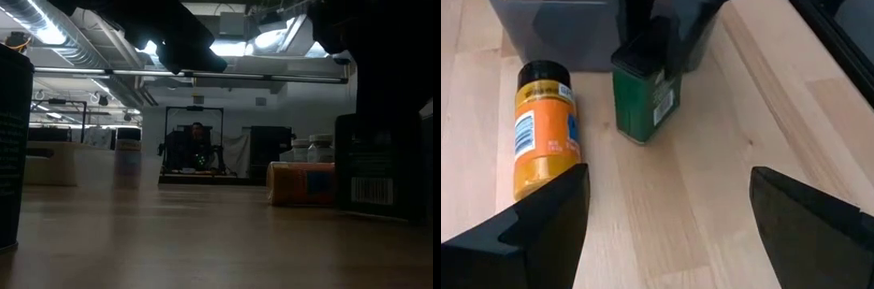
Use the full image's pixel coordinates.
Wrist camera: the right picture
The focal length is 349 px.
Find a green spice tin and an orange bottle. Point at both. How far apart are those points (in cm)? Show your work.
Green spice tin: at (646, 109), depth ≈ 25.3 cm
Orange bottle: at (545, 134), depth ≈ 24.0 cm
Gap across the image ≈ 7.3 cm
Depth gap = 25.3 − 24.0 = 1.3 cm
Straight-line distance = √(gap across the image² + depth gap²) = √(7.3² + 1.3²) = 7.4 cm
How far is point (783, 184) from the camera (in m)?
0.089
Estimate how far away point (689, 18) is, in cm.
20.2
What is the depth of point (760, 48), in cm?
36.4
